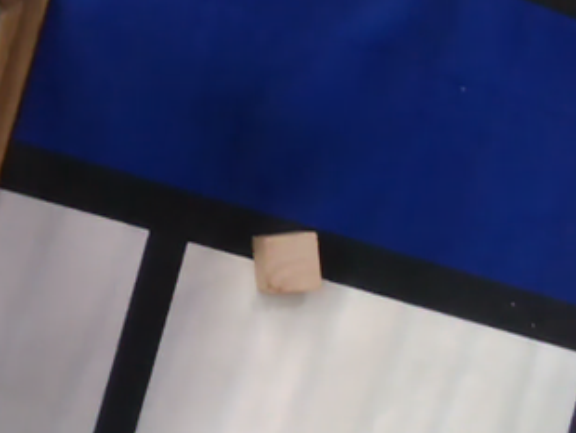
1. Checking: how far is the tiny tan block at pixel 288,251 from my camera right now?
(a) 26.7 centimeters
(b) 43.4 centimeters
b
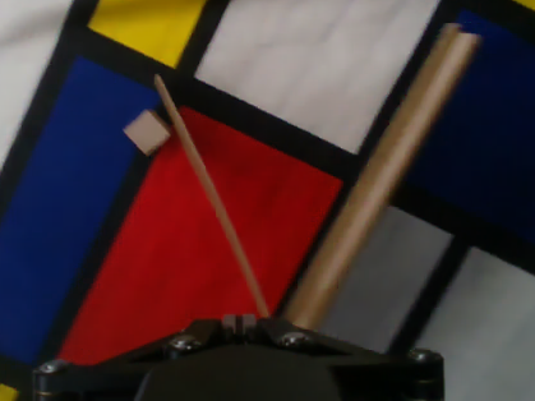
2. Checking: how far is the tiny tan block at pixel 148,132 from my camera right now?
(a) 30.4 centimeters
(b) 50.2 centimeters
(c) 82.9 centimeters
b
